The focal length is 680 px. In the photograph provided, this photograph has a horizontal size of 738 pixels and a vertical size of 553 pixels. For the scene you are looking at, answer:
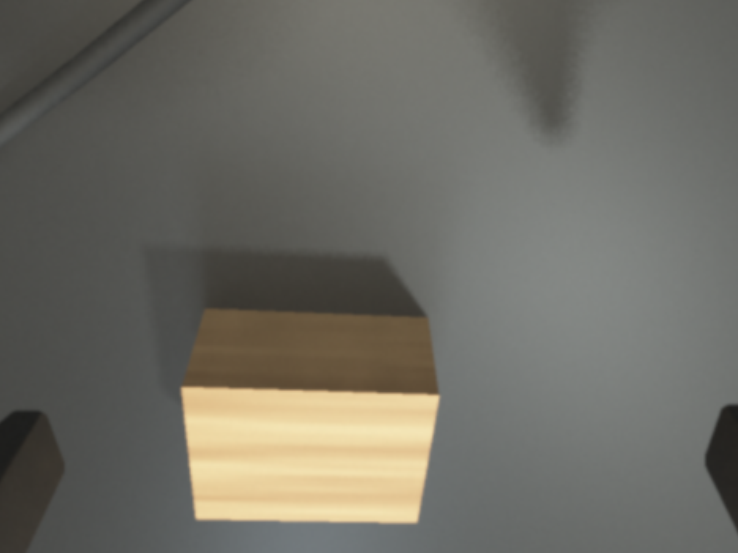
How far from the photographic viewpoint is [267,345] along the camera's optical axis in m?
0.128

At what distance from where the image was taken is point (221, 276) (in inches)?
5.15

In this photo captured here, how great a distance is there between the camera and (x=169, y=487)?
16.7 centimetres

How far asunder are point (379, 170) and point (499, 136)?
21 mm

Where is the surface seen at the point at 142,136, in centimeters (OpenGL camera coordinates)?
(-3.8, 2.4, -11.4)

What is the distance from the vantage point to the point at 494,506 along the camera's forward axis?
0.571ft

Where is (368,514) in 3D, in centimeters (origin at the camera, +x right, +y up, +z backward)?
(0.0, -4.8, -14.0)

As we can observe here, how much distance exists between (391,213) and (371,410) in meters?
0.035

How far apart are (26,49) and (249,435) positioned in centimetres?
7.4

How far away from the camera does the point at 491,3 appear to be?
101mm

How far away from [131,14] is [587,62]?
0.231 ft

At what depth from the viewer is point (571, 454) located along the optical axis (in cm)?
16.3

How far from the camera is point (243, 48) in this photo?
0.345ft

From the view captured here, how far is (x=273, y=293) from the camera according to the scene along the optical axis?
0.133m
